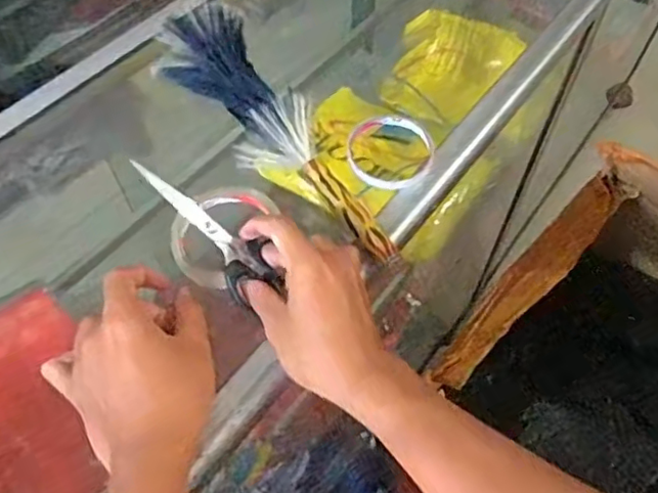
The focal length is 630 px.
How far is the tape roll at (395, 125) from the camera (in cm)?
59.8
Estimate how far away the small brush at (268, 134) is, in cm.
56.8
